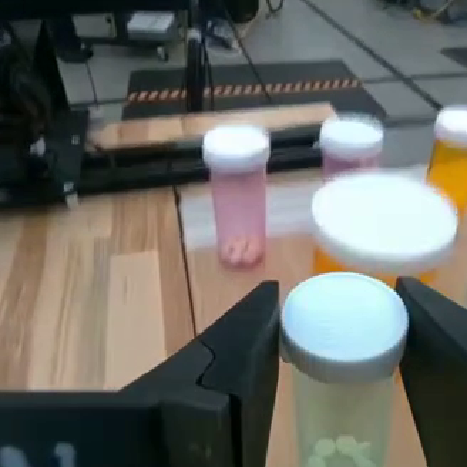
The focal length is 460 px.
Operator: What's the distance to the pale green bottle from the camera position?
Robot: 9.2 cm
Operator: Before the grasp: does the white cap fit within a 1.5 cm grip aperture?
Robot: No
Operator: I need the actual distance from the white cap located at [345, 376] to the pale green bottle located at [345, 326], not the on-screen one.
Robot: 1.0 cm
